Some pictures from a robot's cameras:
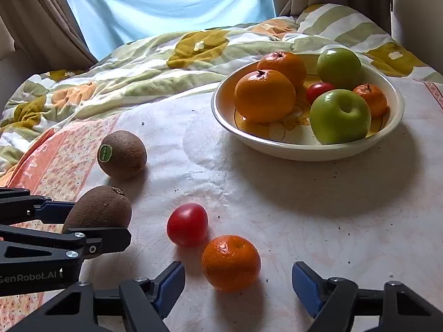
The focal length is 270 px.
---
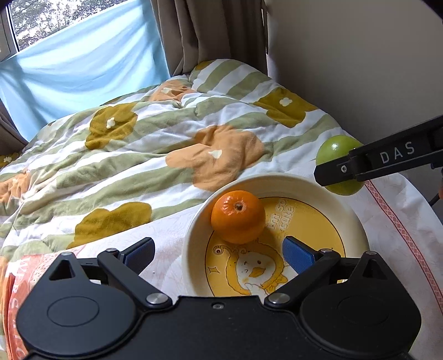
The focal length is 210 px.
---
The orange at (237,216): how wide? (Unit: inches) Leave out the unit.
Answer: 2.3
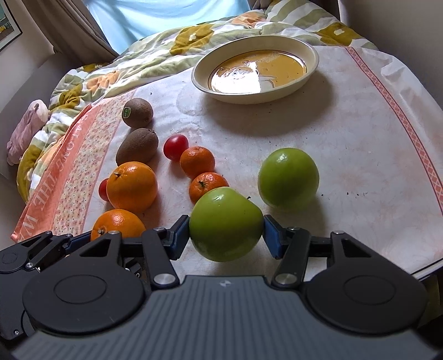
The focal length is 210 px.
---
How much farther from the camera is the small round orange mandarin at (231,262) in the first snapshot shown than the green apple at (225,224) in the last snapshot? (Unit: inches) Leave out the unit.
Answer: 1.6
